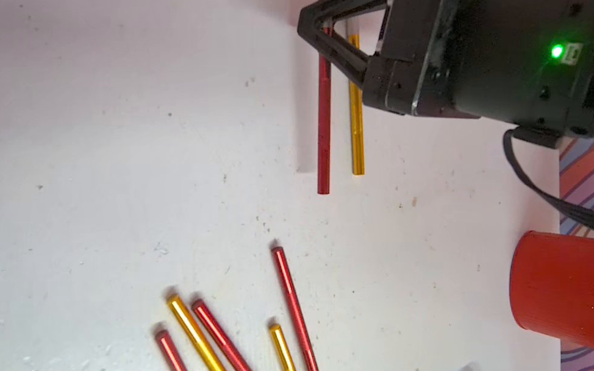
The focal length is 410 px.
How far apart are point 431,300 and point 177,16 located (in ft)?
0.985

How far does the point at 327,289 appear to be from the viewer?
0.290m

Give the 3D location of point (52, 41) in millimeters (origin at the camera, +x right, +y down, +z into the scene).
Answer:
(-110, -61, 170)

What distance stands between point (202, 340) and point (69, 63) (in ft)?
0.483

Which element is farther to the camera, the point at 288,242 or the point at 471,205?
the point at 471,205

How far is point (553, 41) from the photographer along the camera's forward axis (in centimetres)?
17.7

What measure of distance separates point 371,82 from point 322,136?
0.073 meters

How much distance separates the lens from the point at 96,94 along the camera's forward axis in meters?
0.183

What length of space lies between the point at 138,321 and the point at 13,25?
140 mm

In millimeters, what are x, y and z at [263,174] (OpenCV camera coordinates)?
(-22, -7, 250)

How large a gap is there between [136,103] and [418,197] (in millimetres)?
247

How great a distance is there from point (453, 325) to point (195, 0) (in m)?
0.344

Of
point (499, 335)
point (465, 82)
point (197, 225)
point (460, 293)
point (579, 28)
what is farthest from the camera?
point (499, 335)

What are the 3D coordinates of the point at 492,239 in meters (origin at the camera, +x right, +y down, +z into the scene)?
(0.196, 0.051, 0.447)

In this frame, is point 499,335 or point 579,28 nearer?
point 579,28

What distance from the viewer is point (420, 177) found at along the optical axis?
0.361m

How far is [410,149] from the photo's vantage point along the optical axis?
1.150 ft

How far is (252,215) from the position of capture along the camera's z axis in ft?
0.807

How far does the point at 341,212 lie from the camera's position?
298 millimetres

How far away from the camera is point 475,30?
0.192 metres

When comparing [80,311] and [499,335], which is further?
[499,335]

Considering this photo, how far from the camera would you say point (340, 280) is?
298 mm

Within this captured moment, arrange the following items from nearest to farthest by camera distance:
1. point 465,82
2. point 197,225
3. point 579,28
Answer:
1. point 579,28
2. point 465,82
3. point 197,225
